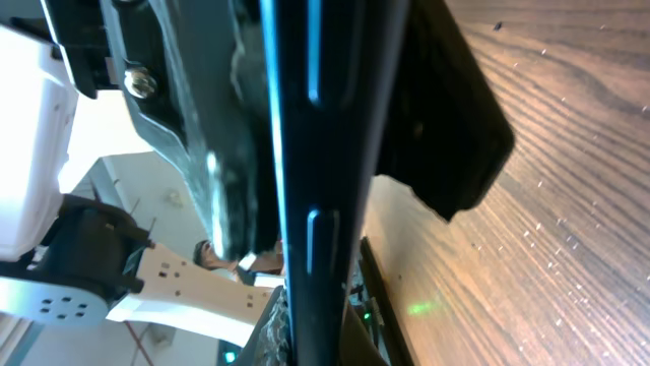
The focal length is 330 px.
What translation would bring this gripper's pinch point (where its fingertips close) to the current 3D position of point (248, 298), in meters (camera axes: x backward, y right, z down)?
(-0.282, -0.084, 0.099)

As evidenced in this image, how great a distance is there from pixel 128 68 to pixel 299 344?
6.6 centimetres

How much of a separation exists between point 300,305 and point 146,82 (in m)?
0.054

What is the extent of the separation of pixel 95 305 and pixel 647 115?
35.4 cm

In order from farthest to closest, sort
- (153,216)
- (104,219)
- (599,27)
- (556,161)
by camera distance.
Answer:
1. (153,216)
2. (104,219)
3. (556,161)
4. (599,27)

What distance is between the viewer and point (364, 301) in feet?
1.563

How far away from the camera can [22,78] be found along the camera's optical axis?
0.166m

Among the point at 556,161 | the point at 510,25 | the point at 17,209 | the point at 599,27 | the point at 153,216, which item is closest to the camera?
the point at 599,27

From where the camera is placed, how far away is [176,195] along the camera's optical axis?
3292mm

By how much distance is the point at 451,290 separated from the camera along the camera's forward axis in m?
0.272

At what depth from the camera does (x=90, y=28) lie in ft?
0.293

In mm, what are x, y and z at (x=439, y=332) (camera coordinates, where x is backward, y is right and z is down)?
(-304, 109, 141)

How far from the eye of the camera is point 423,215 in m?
0.315

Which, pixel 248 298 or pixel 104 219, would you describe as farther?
pixel 248 298

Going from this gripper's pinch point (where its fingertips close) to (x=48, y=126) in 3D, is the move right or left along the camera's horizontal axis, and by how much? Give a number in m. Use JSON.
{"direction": "left", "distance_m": 0.163}

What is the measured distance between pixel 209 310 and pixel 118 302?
86mm

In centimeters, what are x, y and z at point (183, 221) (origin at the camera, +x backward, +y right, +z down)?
(-337.0, -142.3, 40.4)

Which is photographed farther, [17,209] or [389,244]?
[389,244]

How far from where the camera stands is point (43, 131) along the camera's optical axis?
0.192 metres

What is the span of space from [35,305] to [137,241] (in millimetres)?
86

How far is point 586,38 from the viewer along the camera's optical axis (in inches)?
5.37

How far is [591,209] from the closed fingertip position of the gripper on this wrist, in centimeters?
12.7

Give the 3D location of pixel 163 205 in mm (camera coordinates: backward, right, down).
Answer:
(-3305, -1601, 243)

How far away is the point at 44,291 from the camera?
24.2cm

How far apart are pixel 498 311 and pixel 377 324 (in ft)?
0.851

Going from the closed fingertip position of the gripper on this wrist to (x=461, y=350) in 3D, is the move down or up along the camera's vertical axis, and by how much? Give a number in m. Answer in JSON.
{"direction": "down", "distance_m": 0.101}
